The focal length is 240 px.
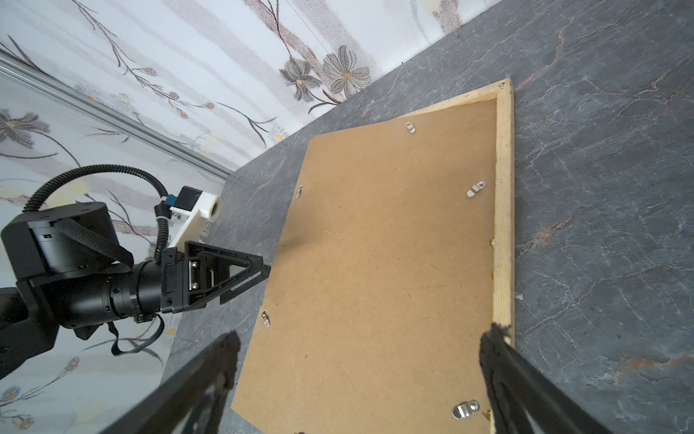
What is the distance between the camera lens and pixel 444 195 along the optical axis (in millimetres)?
299

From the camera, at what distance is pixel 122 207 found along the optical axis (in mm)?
673

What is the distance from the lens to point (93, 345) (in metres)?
0.583

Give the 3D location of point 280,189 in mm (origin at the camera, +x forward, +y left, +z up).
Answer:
(586, 181, 43)

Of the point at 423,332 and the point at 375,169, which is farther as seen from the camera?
the point at 375,169

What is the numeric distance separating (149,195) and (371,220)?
73.5 centimetres

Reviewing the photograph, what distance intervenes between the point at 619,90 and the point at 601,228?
0.433 feet

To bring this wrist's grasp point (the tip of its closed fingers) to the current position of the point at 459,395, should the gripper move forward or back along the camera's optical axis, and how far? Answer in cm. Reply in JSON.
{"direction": "forward", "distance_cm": 12.4}

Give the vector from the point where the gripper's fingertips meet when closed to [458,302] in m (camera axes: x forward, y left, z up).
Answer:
(0.152, -0.104, -0.038)

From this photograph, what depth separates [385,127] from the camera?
41.3cm

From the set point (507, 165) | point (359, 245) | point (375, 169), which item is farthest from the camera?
point (375, 169)

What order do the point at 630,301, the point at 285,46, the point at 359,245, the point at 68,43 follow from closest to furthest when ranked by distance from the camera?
the point at 630,301 < the point at 359,245 < the point at 285,46 < the point at 68,43

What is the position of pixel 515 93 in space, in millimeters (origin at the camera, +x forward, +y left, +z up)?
(297, -193, 131)

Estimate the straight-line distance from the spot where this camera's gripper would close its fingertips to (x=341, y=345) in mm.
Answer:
247

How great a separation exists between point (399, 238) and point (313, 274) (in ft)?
0.523

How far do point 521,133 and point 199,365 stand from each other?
1.089ft

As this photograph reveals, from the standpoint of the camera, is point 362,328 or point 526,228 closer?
point 526,228

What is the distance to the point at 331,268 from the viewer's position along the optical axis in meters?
0.371

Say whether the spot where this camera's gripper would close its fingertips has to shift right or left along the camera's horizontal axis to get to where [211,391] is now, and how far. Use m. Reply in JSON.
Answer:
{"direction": "left", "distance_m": 0.047}

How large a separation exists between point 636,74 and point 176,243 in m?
0.507

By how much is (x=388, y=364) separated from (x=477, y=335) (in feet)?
0.330

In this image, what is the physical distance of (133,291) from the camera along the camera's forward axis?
0.266 meters

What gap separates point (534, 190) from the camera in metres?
0.247

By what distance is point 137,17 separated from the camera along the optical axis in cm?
47.5

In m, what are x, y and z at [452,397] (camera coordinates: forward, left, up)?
(0.221, -0.087, -0.159)

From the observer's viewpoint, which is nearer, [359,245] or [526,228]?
[526,228]

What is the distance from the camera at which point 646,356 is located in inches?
6.62
